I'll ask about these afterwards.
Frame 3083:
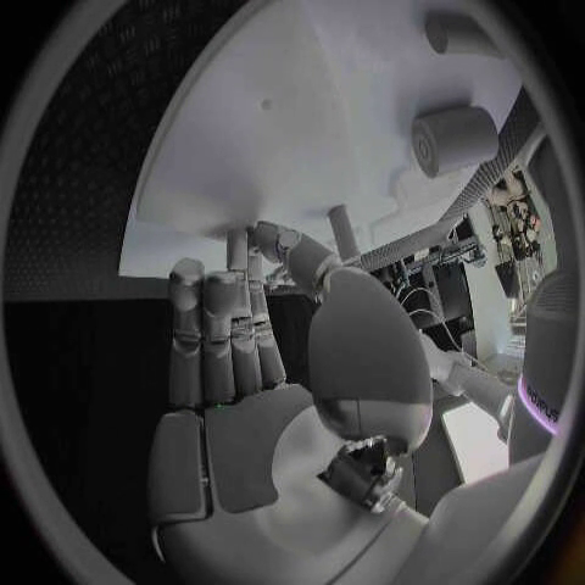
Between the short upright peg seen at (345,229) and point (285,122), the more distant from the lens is the short upright peg seen at (345,229).
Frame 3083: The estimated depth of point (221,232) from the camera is one hundred eleven millimetres.
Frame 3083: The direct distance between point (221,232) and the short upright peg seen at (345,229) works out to ninety-three millimetres.
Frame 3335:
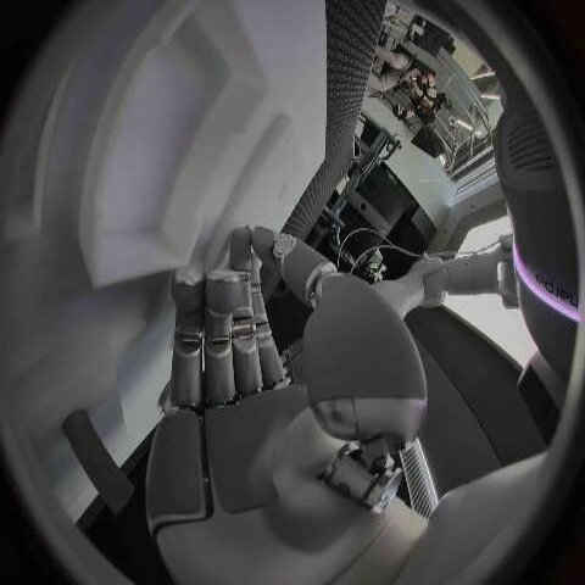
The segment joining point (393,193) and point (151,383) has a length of one thousand two hundred forty-five millimetres.
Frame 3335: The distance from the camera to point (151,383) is one hundred twelve millimetres.
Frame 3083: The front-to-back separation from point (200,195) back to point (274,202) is twenty-seven millimetres.
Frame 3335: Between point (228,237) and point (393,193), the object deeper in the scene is point (393,193).
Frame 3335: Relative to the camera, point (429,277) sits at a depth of three hundred forty-six millimetres.
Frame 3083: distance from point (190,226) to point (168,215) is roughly seventeen millimetres
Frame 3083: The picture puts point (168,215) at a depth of seventy-five millimetres.
